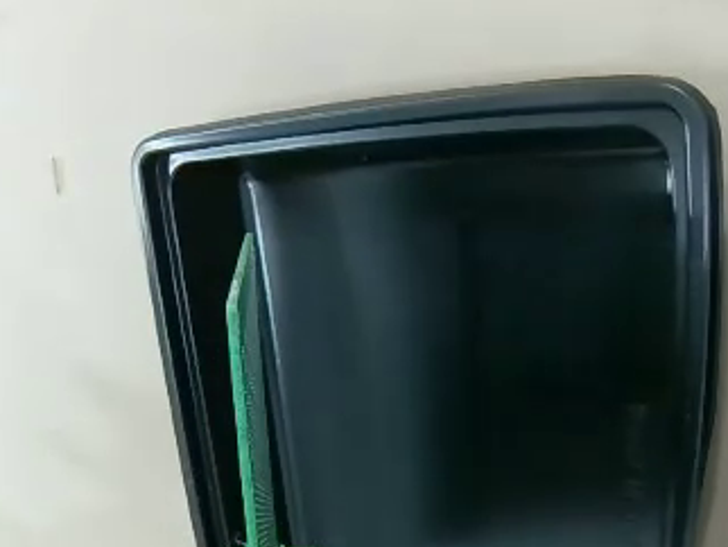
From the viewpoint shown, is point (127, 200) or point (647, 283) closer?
point (647, 283)

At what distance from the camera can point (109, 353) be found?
277 mm

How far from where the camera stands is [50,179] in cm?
27.6

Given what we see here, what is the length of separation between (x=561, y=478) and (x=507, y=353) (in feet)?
0.11

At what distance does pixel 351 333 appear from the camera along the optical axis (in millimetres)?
211

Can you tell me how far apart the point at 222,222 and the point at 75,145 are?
0.09 metres

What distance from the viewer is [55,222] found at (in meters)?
0.28

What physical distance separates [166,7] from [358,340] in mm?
113

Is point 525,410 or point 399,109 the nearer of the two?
point 399,109

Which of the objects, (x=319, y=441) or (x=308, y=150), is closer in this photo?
(x=308, y=150)

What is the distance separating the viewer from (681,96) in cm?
12.6

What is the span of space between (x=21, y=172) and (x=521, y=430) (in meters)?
0.20

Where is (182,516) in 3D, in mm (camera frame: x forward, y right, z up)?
(275, -64, -85)

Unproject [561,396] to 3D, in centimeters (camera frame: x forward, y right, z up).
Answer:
(18.1, 4.5, -2.7)

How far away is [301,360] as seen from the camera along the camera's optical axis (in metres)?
0.22

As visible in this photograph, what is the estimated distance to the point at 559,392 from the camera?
0.18 m

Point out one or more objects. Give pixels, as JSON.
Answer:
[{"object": "BCB", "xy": [247, 401]}]

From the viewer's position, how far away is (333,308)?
212 millimetres
